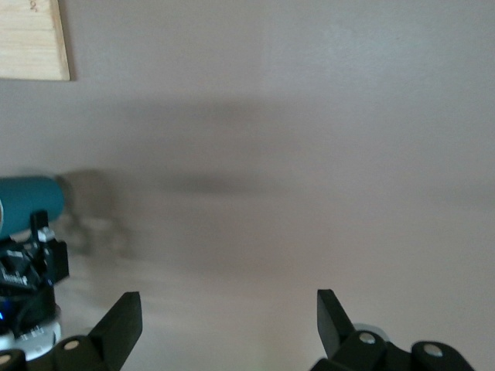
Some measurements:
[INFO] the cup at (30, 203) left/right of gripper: left
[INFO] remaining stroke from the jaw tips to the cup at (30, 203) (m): 0.25
